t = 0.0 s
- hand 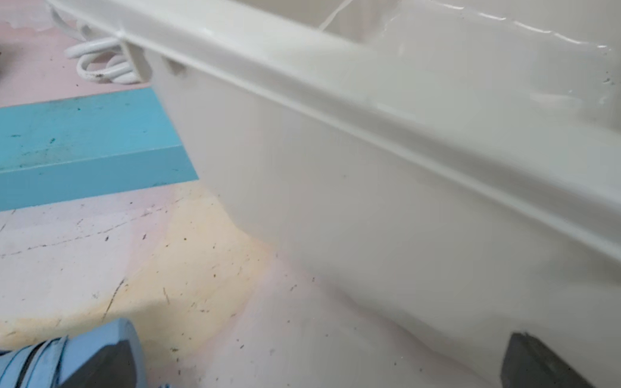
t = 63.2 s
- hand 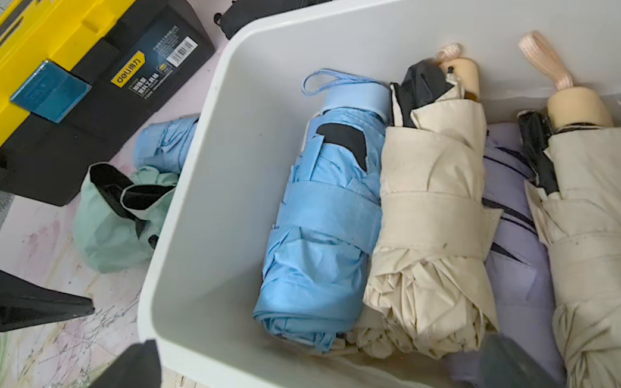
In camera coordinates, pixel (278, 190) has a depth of 13.1 inches.
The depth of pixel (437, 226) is 8.7 inches.
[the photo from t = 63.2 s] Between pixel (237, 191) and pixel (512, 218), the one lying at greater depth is pixel (237, 191).
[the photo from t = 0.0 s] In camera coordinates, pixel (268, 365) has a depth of 7.2 inches.
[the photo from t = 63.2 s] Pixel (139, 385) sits 3.6 inches from the camera.
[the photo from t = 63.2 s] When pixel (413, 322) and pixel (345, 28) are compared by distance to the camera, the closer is pixel (413, 322).
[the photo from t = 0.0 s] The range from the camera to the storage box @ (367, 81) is 2.5 inches.
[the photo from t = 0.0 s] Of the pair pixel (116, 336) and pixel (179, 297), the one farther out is pixel (179, 297).
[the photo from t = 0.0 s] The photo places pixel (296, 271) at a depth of 8.0 inches.
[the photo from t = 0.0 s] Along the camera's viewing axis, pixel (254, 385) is 7.0 inches out.
